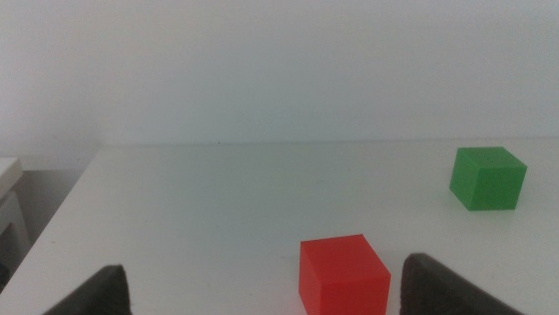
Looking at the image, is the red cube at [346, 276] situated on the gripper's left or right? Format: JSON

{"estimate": "right"}

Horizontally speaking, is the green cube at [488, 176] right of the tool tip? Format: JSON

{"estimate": true}

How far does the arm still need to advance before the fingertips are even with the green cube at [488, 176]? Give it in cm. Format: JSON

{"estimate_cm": 33.4}

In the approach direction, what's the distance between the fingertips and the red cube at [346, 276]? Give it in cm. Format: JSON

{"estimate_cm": 16.6}

